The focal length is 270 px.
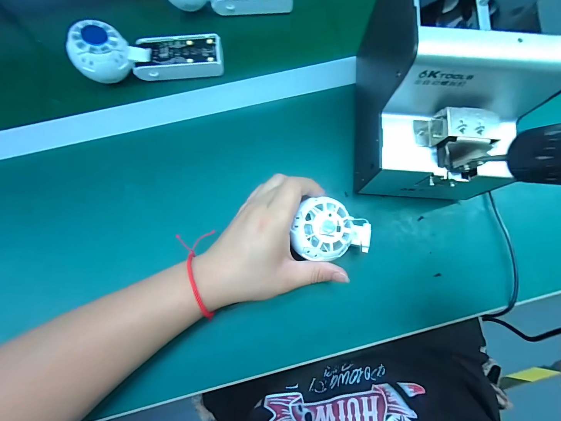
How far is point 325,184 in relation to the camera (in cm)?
51.6

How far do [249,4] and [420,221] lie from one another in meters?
0.362

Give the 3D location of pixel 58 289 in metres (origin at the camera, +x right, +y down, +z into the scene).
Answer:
(-0.540, 0.192, 0.652)

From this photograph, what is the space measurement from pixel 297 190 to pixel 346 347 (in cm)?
17.1

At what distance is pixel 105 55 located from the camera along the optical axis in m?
0.306

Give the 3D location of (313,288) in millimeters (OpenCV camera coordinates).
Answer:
(36, 84, 288)

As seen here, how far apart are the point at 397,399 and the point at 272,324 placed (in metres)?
0.146

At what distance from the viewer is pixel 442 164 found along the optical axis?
0.239 m

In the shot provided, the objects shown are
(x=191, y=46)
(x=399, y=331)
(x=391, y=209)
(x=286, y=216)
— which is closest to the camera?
(x=286, y=216)

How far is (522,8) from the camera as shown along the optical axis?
227 mm

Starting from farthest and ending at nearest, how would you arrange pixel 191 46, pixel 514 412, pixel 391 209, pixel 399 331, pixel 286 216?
pixel 514 412
pixel 191 46
pixel 391 209
pixel 399 331
pixel 286 216

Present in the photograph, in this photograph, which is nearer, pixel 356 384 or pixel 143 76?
pixel 356 384

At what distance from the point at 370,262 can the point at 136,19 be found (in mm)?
1524

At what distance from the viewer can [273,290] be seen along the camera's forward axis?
9.64 inches

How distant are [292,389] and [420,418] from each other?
0.133m

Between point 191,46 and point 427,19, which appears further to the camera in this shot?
point 191,46

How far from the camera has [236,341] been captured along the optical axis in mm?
278

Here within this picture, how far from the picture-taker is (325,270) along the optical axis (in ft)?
0.812

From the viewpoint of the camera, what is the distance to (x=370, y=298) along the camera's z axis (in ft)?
0.941

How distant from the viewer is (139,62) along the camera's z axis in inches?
13.01

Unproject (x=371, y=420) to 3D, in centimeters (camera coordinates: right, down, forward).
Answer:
(9.0, 20.8, 26.4)

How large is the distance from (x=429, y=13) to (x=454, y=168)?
0.148 meters
